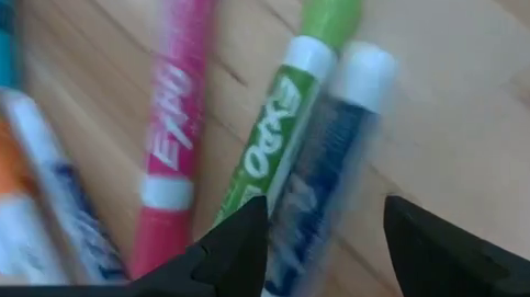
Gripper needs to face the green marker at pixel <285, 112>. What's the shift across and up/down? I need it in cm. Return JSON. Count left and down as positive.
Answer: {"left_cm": 1, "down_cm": -3}
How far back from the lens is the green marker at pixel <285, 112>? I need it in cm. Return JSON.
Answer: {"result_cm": 11}
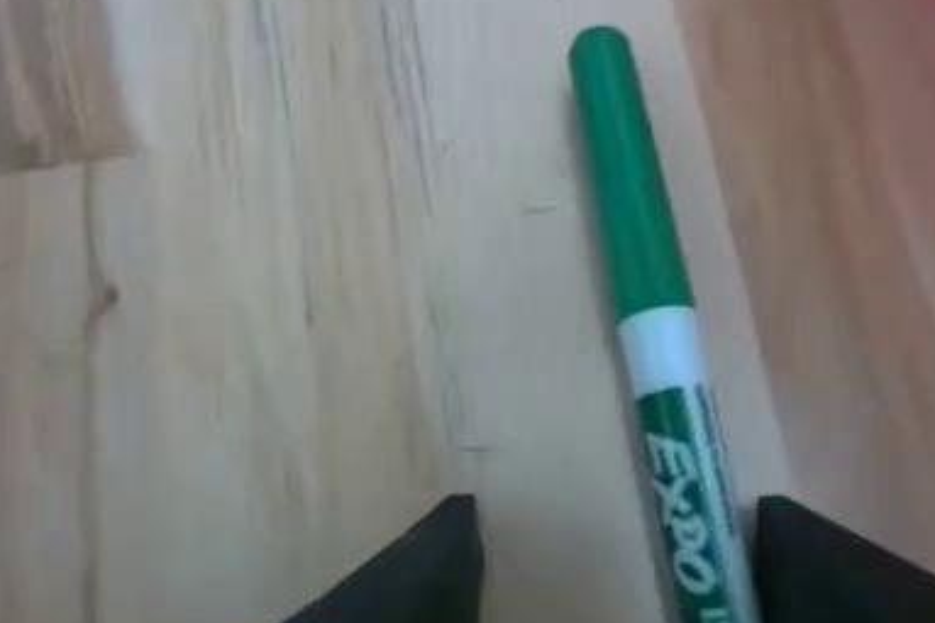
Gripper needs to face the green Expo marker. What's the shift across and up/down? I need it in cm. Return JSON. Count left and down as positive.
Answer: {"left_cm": 0, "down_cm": -2}
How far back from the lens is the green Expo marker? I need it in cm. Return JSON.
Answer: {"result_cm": 9}
